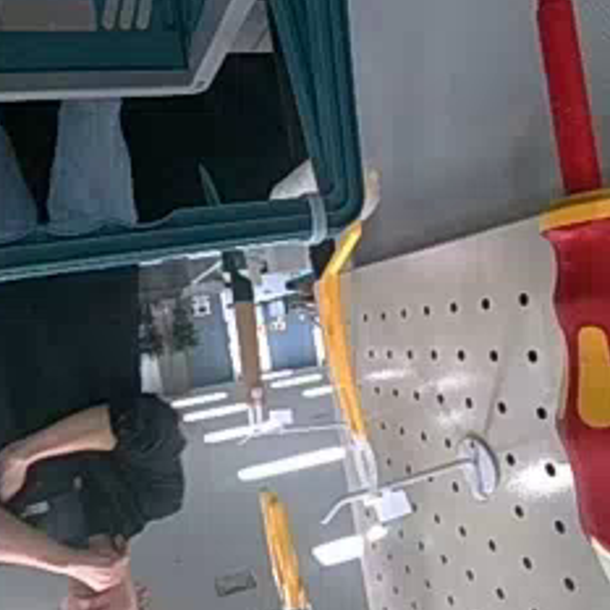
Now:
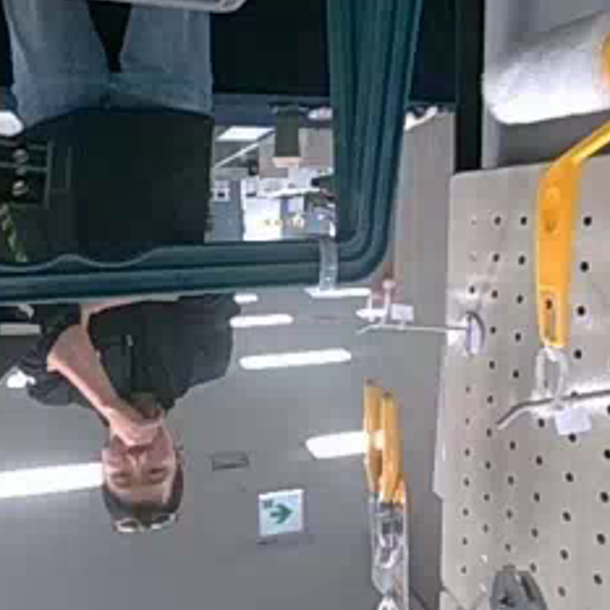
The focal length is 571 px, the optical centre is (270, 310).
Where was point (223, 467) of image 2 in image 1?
[230, 591]
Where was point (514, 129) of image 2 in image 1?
hidden
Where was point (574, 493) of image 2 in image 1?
[450, 575]
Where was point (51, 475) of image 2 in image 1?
out of view
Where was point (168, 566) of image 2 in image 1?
out of view
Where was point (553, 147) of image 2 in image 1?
[385, 248]
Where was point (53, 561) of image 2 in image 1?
out of view
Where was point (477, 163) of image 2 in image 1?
hidden
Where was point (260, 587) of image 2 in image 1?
out of view
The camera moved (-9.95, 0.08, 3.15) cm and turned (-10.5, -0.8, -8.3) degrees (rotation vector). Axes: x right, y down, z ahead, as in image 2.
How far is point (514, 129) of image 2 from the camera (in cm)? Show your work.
Same point in image 1: hidden, so can't triangulate
Estimated depth ≈ 47.3 cm
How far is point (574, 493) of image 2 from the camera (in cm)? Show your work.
Same point in image 1: (450, 575)
Lens distortion: small
Without the rotation = (450, 575) rotated by (10.5, 0.8, 8.3) degrees = (416, 479)
Disparity in x = 416 − 574 = -158 px
Pixels from centre = 416 − 270 = 146 px
Depth = (focal length × move right − pixels from centre × move ahead) / disparity = (571 × (-9.95) − 146 × 3.15) / (-158) = (-5681.45 − 459.9) / (-158) = -6141.35 / (-158) = 38.9 cm
